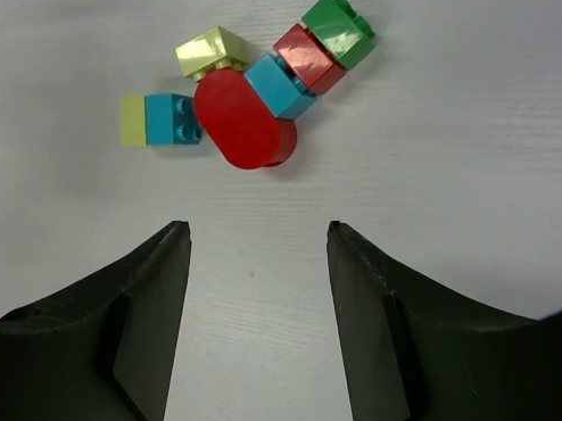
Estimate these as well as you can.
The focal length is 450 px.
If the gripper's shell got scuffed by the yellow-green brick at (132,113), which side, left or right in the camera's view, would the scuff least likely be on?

right

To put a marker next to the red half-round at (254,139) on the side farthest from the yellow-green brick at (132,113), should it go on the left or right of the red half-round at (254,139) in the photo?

right

